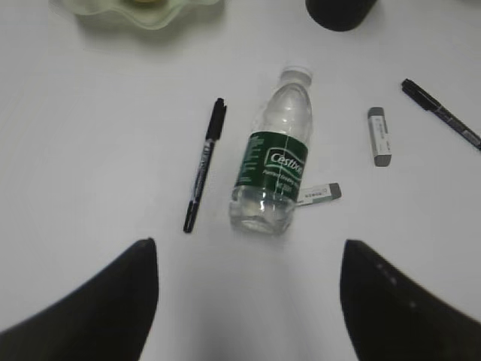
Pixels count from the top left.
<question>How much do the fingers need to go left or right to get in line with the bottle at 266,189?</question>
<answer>18 mm to the right.</answer>
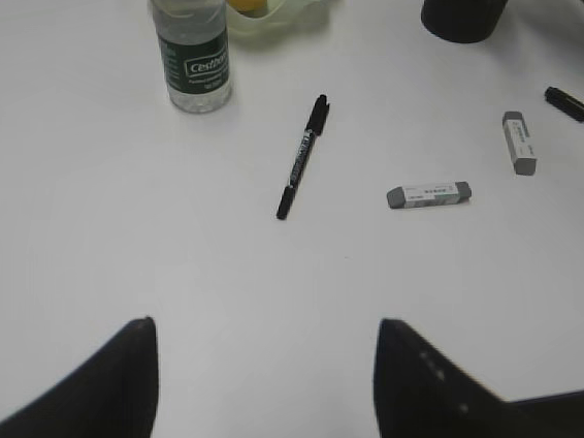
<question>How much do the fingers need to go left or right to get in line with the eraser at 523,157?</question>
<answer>222 mm to the right.</answer>
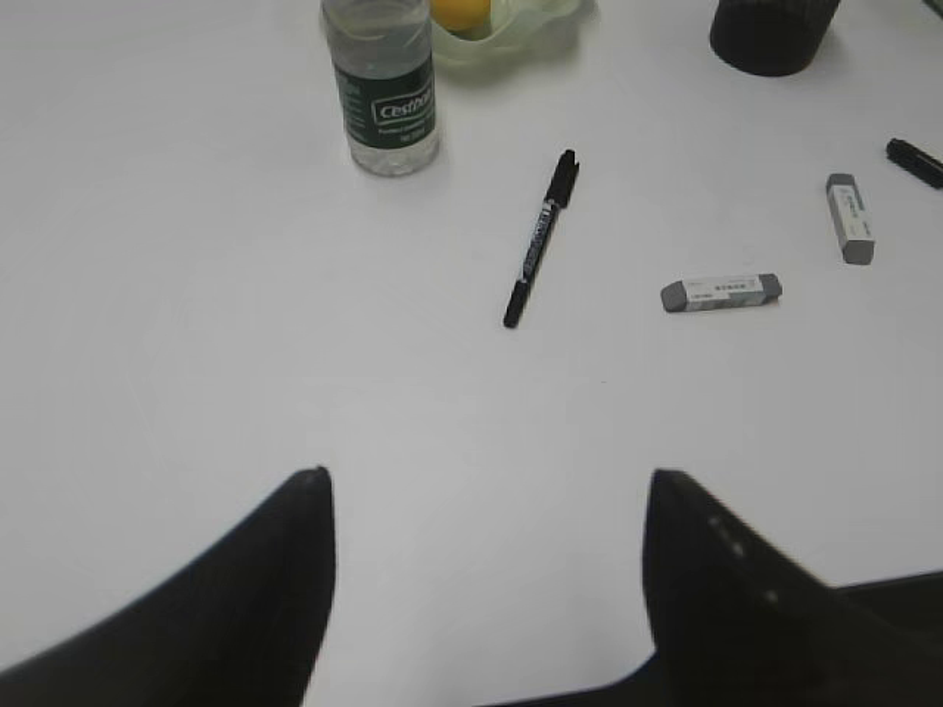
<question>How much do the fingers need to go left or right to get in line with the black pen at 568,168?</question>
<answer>56 mm to the right.</answer>
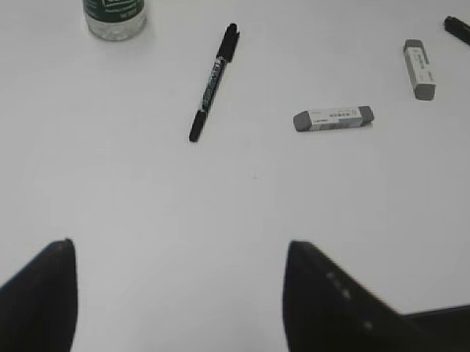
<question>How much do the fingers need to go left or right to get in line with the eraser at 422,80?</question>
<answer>220 mm to the right.</answer>
